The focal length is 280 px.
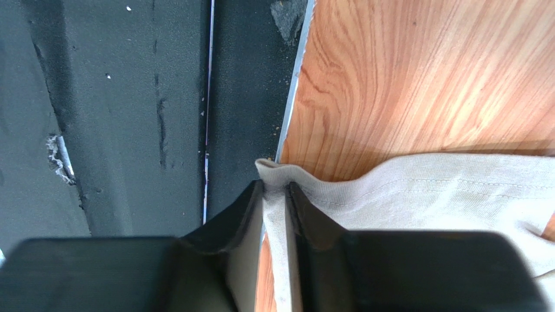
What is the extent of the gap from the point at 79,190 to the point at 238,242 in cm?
12.1

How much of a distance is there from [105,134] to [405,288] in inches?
5.39

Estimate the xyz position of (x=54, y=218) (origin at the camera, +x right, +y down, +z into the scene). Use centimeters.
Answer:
(-12.5, 3.6, 15.8)

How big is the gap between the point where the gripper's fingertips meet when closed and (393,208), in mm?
68

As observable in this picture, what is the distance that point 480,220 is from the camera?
0.16 meters

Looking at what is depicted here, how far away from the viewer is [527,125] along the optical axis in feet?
0.43

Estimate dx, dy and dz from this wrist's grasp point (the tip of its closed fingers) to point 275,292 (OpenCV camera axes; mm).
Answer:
(2, 83, 53)

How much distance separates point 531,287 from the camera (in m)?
0.03

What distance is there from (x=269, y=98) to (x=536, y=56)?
0.363 ft

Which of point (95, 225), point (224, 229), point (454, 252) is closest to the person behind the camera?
point (454, 252)

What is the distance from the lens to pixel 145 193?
0.15 metres

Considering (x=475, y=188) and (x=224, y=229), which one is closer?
(x=224, y=229)

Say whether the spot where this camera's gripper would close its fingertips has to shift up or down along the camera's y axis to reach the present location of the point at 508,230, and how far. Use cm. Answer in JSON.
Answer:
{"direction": "down", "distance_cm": 2.8}

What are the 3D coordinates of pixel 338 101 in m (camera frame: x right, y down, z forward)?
(0.029, -0.024, 0.124)

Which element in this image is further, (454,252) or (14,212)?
(14,212)

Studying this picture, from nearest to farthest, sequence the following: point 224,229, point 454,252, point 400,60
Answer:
1. point 454,252
2. point 224,229
3. point 400,60

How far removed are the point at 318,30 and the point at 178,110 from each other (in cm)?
6.7

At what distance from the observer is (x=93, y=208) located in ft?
0.50

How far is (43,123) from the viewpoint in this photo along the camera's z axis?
12.5 centimetres

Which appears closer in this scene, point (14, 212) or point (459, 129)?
point (459, 129)

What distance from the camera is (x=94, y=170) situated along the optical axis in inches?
5.49

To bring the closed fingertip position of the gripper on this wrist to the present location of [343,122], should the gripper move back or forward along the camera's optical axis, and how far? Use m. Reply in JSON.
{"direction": "back", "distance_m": 0.020}

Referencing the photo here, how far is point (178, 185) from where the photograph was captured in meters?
0.15

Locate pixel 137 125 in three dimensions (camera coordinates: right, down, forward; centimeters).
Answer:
(-6.1, -1.3, 12.6)

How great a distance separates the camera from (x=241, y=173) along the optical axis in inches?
5.66

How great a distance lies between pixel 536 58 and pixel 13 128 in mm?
228

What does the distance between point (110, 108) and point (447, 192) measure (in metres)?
0.17
